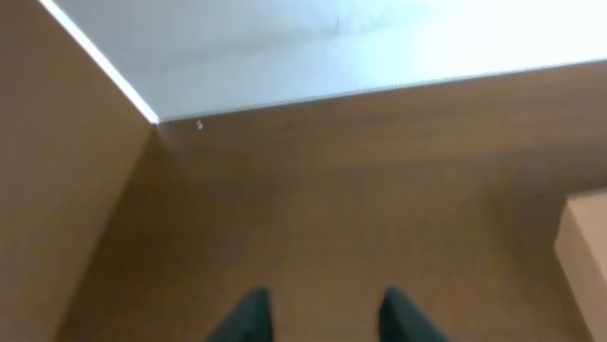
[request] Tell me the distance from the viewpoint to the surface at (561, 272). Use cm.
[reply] 41.3 centimetres
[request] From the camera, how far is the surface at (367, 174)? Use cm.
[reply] 57.8 centimetres
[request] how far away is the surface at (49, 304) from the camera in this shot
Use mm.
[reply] 595 millimetres
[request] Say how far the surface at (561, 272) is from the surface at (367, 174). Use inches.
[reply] 10.4 inches
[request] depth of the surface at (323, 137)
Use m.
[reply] 0.653 metres
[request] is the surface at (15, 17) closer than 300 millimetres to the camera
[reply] No
